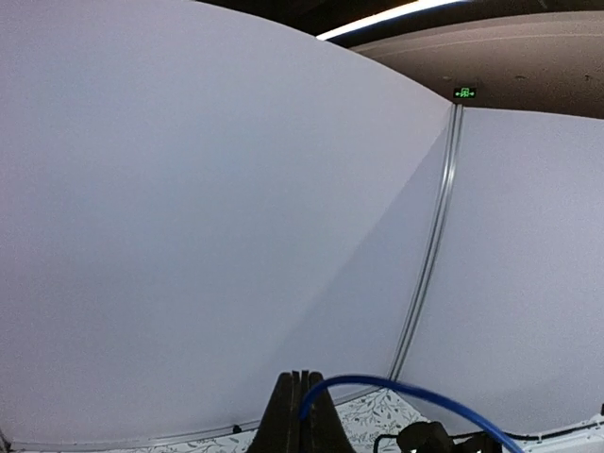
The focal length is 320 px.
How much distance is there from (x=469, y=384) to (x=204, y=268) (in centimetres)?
80.3

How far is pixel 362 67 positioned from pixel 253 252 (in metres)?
0.475

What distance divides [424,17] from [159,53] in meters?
2.824

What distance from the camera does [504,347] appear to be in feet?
2.292

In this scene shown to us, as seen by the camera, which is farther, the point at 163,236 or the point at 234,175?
the point at 234,175

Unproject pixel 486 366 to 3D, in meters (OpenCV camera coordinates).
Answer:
(0.526, 0.406, 0.736)

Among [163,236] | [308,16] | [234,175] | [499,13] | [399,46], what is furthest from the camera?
[308,16]

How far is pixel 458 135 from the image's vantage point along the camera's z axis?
0.860 metres

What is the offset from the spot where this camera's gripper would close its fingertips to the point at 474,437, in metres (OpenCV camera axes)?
(0.266, 0.275, 0.270)

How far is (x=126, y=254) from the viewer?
0.514 metres

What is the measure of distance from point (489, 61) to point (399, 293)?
267.6 cm

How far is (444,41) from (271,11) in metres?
1.938

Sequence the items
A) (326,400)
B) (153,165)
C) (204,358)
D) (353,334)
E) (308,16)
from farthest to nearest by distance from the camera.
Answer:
(308,16), (353,334), (204,358), (153,165), (326,400)

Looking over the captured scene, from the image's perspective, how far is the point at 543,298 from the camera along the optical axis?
625mm

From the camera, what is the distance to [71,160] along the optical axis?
42.9 cm

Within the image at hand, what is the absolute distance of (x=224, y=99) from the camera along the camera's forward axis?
21.16 inches

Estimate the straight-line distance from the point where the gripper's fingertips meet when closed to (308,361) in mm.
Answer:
773

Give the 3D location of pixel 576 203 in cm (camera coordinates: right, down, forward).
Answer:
(65.5, -4.4, 56.5)

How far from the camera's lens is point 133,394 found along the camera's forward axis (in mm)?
570

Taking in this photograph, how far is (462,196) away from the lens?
855 mm

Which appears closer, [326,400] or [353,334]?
[326,400]

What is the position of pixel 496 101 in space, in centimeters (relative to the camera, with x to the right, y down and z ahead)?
(227.3, -138.7, 304.3)

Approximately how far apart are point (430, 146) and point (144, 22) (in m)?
0.761

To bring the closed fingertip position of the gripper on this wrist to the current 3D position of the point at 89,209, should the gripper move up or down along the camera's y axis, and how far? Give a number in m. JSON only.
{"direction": "up", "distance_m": 0.072}

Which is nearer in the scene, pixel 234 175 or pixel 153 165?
pixel 153 165

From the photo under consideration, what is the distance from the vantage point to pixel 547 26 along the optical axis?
1.503m

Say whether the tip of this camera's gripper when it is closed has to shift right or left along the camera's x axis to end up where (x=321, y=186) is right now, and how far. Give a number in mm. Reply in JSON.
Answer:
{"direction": "right", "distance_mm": 47}
